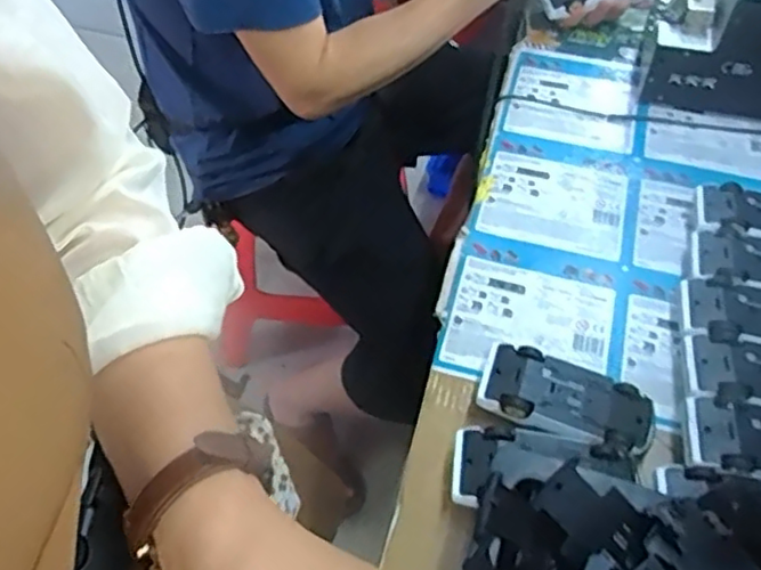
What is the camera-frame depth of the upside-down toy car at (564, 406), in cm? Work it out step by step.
Edge pixels: (483, 370), (653, 435)
Real size parallel to the image plane ≈ 13.8 cm
Apparent size = sqrt((653 - 483)^2 + (435 - 370)^2) = 182 px
Focal length ≈ 710 px
Distance from the camera = focal length * real size / apparent size = 710 * 13.8 / 182 = 53.8 cm
